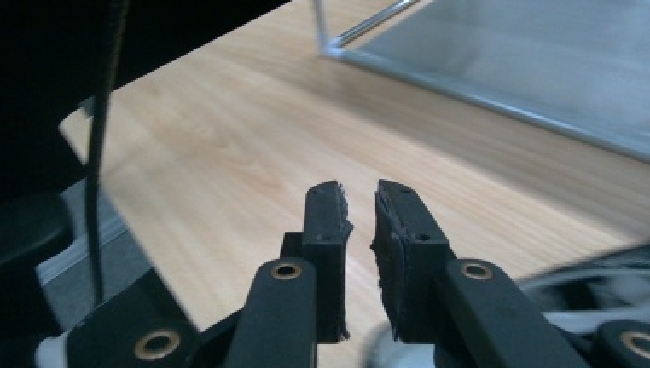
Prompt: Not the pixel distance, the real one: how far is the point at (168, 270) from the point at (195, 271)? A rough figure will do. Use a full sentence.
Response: Measured in 3D, the distance from the point at (168, 270) to the point at (195, 271) is 2 centimetres.

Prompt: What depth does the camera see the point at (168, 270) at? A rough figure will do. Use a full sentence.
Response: The estimated depth of the point at (168, 270) from the camera is 24 centimetres.

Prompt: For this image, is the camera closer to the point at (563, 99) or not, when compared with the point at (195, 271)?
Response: No

